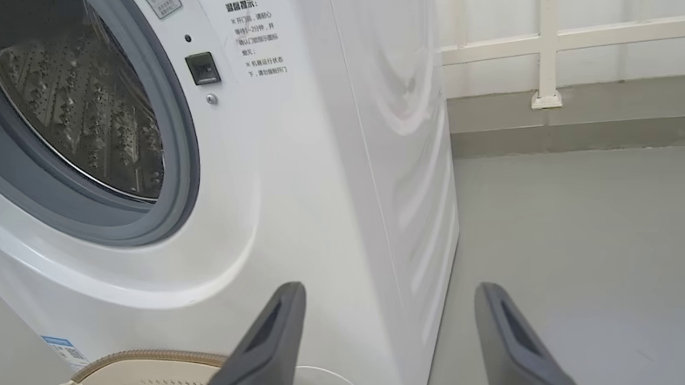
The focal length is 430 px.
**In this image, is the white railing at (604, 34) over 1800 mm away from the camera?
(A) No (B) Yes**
(A)

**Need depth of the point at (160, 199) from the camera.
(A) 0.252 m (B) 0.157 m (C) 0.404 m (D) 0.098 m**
(C)

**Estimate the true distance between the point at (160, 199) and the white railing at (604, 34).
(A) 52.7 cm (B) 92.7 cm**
(B)

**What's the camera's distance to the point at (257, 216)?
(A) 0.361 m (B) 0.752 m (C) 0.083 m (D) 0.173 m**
(A)

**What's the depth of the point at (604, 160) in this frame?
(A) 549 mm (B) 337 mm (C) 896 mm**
(C)

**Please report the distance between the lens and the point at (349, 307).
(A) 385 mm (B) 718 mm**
(A)

